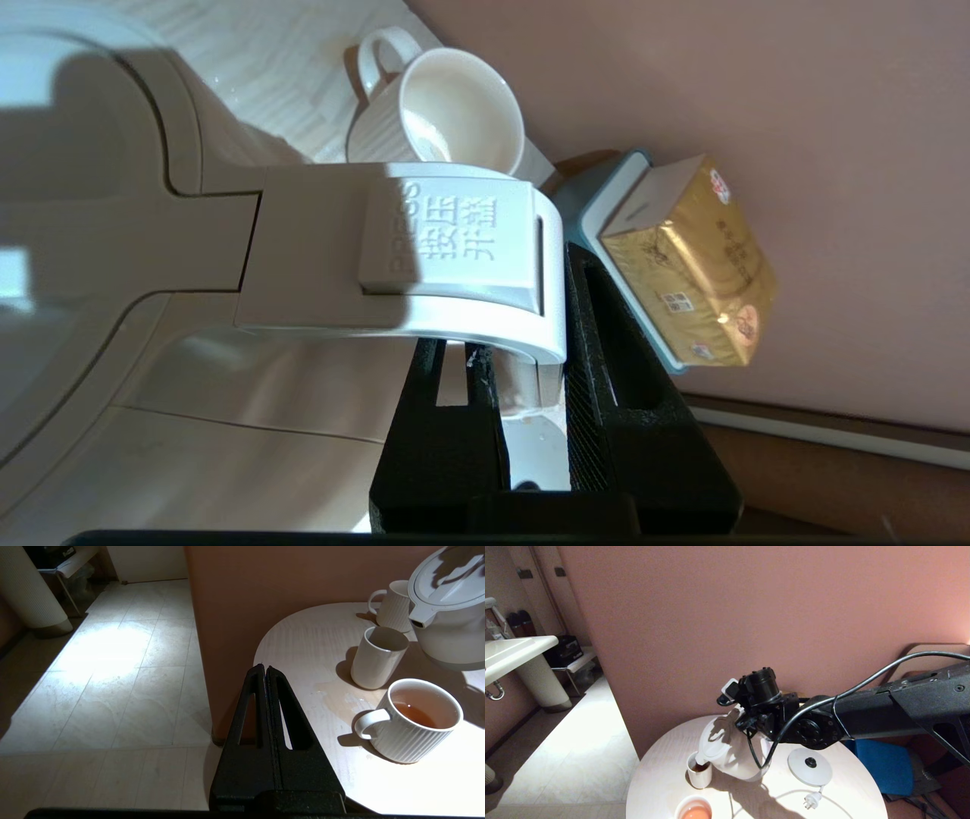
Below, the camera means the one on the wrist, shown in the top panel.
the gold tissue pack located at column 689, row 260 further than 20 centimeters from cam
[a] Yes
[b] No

[a] Yes

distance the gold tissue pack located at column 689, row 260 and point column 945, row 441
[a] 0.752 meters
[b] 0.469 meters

[b] 0.469 meters

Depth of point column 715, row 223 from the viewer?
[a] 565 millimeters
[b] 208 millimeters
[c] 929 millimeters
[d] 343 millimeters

[d] 343 millimeters

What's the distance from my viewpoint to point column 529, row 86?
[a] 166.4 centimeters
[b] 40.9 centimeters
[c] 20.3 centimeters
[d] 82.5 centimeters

[b] 40.9 centimeters

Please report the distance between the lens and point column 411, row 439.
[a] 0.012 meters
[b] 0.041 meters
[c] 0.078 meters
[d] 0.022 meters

[c] 0.078 meters

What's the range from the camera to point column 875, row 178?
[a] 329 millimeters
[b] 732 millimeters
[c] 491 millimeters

[a] 329 millimeters

